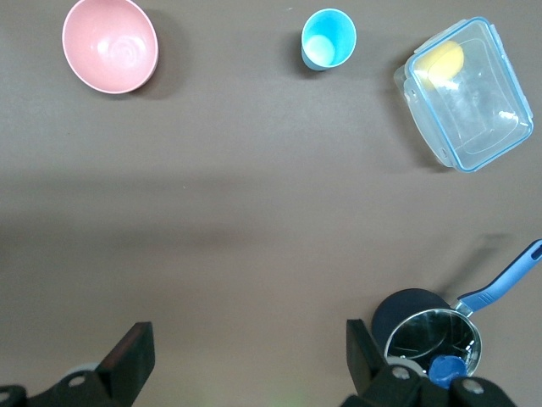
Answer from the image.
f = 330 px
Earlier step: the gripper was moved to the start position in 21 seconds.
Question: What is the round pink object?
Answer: It is an empty pink bowl.

Question: Give the depth of the spot at column 13, row 176 relative to the camera. Measure in cm. Round it. Tell me briefly.
Answer: Looks like 55 cm.

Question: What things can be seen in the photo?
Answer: There is a pink bowl, a blue cup, a clear lidded container with something yellow inside, a dark saucepan with a blue object in it, and black gripper fingers.

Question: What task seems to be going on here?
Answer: A robot gripper seems to be handling or sorting kitchen items on a plain surface.

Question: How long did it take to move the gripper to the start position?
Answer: 21 seconds

Question: Find the distance between the spot at column 196, row 292 and the camera. Measure in cm. Round it. Tell me briefly.
Answer: Somewhere near 61 cm.

